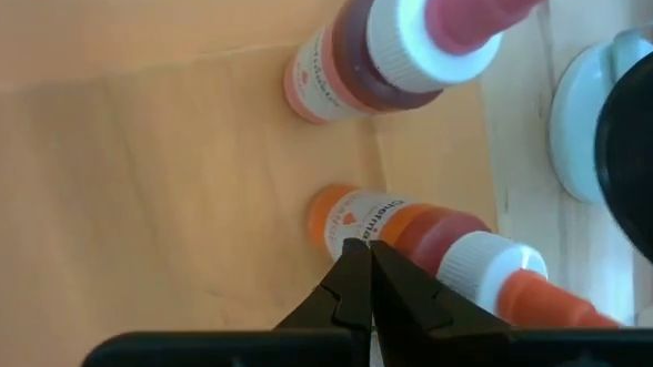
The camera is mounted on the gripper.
**Question:** From this vantage point, how far off is the surface at (600, 284)? Reply in plain English.
**Answer:** The distance from the camera to the surface at (600, 284) is 0.244 metres.

**Question:** What depth would a depth sensor at the camera report for the surface at (216, 285)? Reply in plain English.
**Answer:** The camera depth at the surface at (216, 285) is 0.162 metres.

**Question:** Quick one: depth of the surface at (483, 93)? Reply in plain English.
**Answer:** The surface at (483, 93) sits 0.197 metres from the camera.

**Question:** How far would I have to move to get from the surface at (216, 285) to the surface at (183, 52) in a straight line? Reply in plain English.
**Answer:** Between the surface at (216, 285) and the surface at (183, 52), the distance is 0.101 metres.

**Question:** How far apart are the surface at (600, 284) and the surface at (208, 315) in real space, point to point? Reply in plain English.
**Answer:** The direct distance between the surface at (600, 284) and the surface at (208, 315) works out to 0.258 metres.

**Question:** What's the distance from my viewpoint to the surface at (208, 315)? Reply in plain English.
**Answer:** By my estimate, the surface at (208, 315) is 0.162 metres from the camera.

